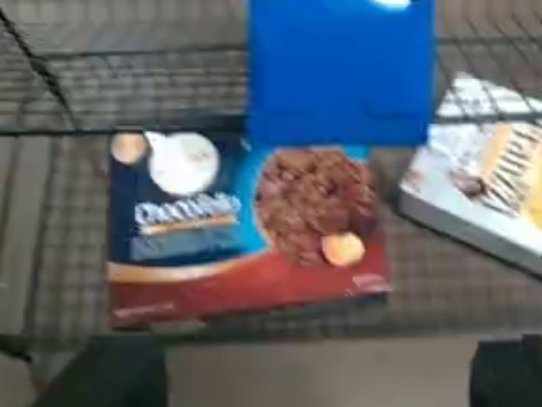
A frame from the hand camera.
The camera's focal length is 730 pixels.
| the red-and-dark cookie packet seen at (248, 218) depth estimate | 43 cm. |
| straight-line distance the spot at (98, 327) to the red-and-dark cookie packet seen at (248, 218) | 12 cm. |
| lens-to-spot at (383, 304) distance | 46 cm. |
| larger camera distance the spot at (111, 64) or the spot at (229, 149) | The spot at (111, 64). |
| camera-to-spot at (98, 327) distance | 47 cm. |
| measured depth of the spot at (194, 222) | 43 cm. |
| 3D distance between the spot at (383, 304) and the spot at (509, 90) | 16 cm. |
